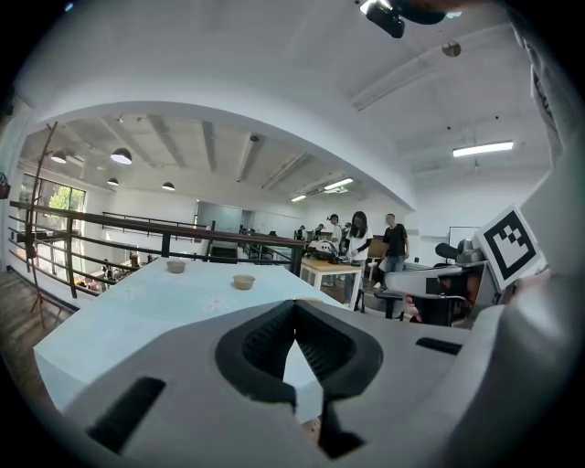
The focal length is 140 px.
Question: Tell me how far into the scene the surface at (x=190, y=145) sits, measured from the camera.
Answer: 3.69m, roughly.

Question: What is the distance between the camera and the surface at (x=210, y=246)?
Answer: I'd say 5.88m.

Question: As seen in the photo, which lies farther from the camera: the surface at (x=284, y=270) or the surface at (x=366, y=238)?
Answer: It's the surface at (x=366, y=238).

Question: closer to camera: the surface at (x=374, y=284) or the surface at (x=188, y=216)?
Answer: The surface at (x=374, y=284).

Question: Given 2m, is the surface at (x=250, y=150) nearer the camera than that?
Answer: nope

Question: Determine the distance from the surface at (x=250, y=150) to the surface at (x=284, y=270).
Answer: About 4.32m, straight-line.

